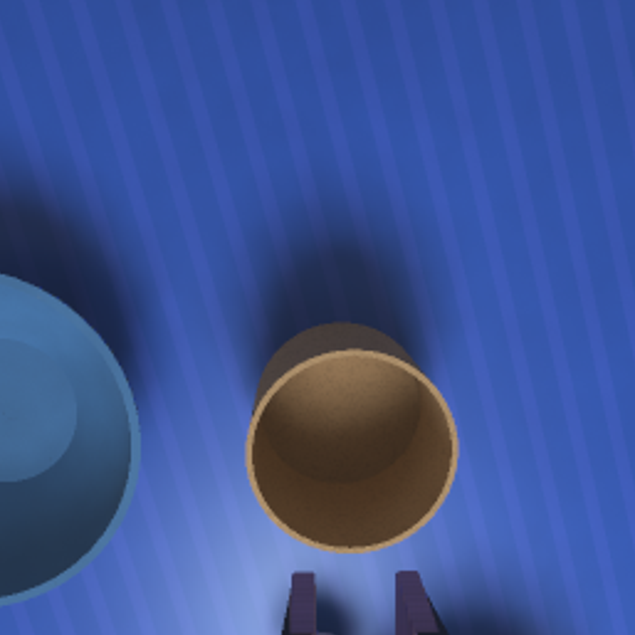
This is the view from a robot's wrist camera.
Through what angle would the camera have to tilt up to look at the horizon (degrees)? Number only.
79
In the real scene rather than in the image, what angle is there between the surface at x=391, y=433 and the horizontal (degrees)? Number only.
0
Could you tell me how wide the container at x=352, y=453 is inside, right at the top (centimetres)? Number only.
8.4
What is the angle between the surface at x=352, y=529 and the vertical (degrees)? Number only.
1
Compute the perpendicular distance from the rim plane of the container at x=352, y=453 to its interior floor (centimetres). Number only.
6.1
